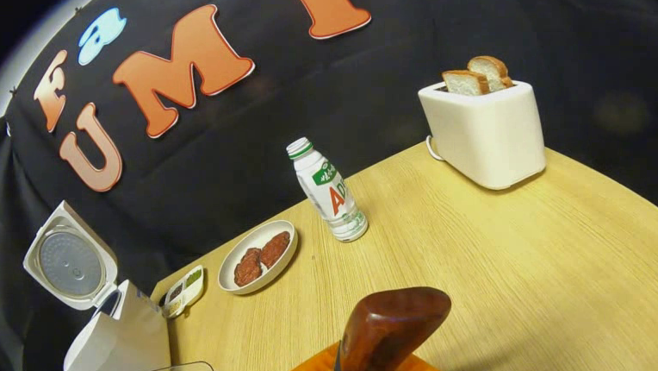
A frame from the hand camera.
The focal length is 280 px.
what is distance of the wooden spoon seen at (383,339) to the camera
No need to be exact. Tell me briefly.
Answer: The distance from the camera to the wooden spoon seen at (383,339) is 72 mm.
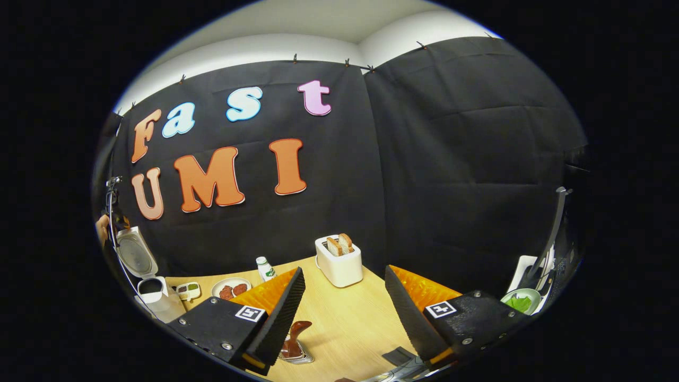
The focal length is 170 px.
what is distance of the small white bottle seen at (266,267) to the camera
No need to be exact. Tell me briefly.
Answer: The distance from the camera to the small white bottle seen at (266,267) is 483 mm.
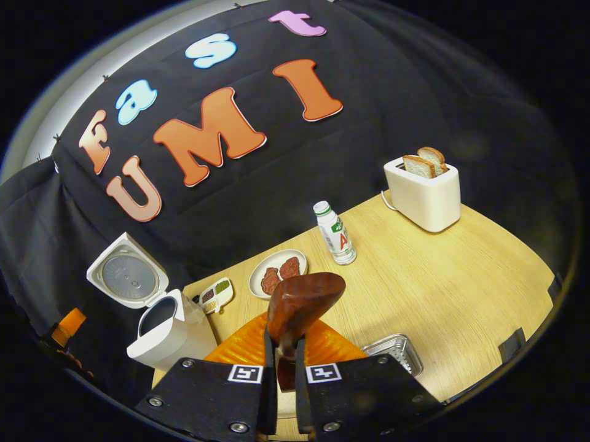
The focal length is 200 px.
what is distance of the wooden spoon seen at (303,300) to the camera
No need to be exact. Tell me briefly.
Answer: The distance from the camera to the wooden spoon seen at (303,300) is 77 mm.
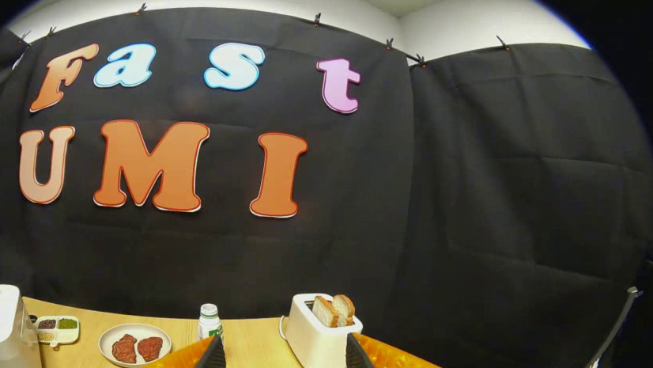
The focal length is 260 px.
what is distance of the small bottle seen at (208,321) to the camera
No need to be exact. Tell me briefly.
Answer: The distance from the camera to the small bottle seen at (208,321) is 397 mm.
